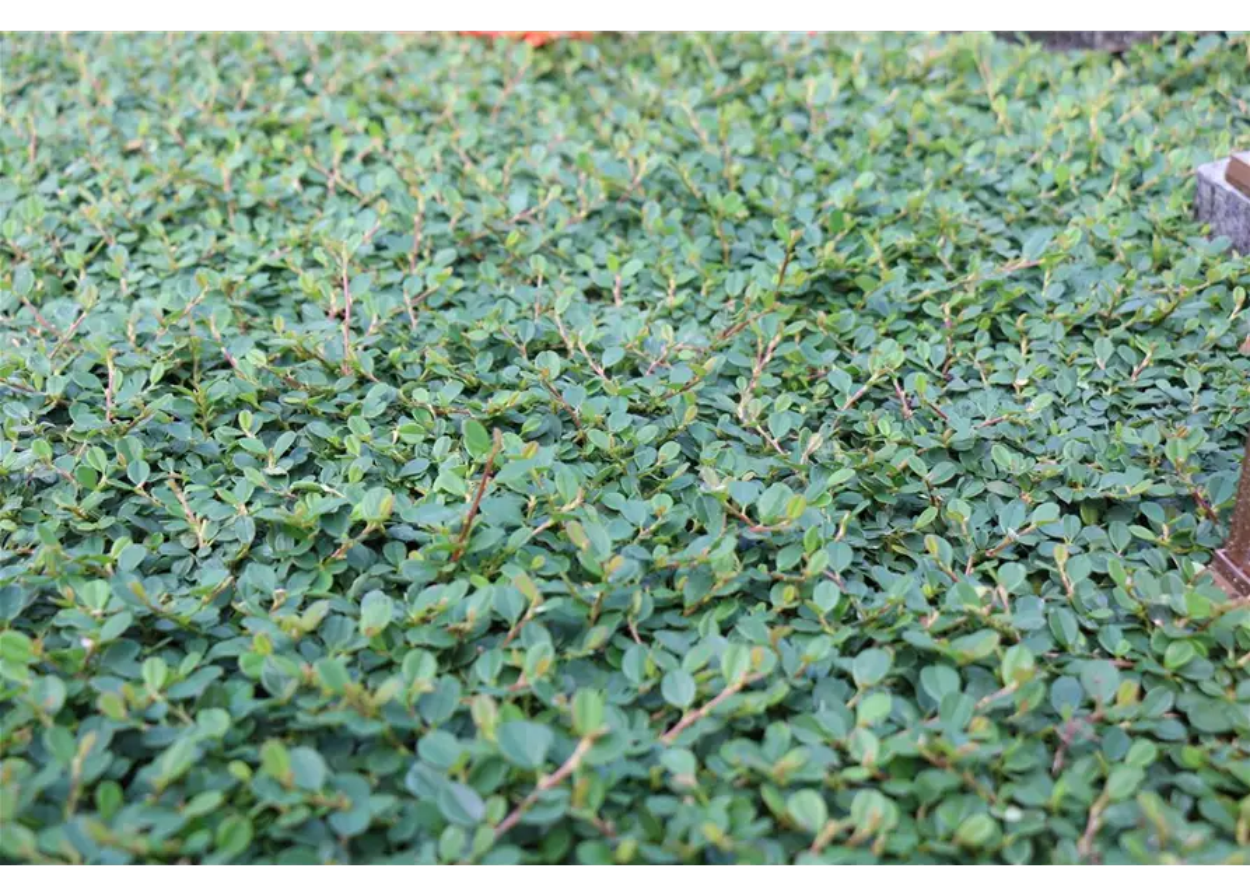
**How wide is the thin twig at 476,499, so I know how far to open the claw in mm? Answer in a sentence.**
Edge to edge, the thin twig at 476,499 spans 4 mm.

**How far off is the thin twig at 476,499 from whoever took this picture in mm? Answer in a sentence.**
The distance between the lens and the thin twig at 476,499 is 1056 mm.

